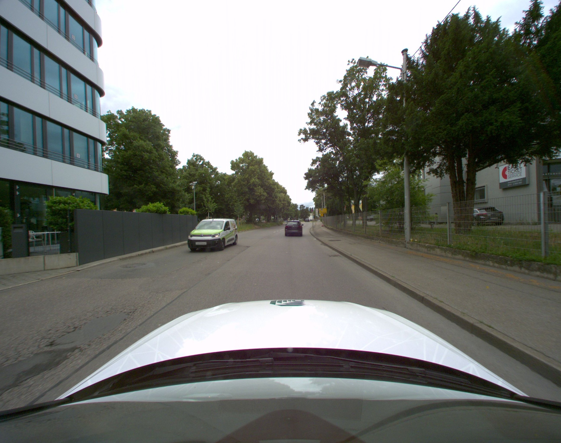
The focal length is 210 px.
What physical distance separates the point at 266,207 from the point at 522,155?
47.1 m

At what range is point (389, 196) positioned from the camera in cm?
1187

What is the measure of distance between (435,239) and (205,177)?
130 ft

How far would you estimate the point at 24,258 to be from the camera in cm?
645

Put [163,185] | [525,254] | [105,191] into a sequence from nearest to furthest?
[525,254]
[105,191]
[163,185]

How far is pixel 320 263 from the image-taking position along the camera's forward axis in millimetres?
7585

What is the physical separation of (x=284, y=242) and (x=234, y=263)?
25.4ft

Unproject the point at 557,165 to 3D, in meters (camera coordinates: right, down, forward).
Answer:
(21.23, -4.18, 16.31)

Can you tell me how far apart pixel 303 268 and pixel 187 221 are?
455 inches

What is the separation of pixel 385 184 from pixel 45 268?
14.9 m

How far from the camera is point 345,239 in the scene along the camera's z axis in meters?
14.4

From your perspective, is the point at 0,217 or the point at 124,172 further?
the point at 124,172

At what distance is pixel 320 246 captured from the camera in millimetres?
12574

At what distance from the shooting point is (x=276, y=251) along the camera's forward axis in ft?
34.8

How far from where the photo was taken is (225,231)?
12010mm

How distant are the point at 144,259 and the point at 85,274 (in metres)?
2.29

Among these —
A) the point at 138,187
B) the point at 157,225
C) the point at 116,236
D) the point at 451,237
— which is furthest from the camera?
the point at 138,187

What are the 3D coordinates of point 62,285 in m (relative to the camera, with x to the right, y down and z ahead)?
(-5.47, 1.59, 5.17)

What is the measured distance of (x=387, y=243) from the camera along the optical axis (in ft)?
35.4

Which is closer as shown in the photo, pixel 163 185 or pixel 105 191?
pixel 105 191

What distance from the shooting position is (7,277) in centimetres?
597

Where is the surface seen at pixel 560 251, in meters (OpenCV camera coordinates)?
(5.84, 0.65, 4.44)
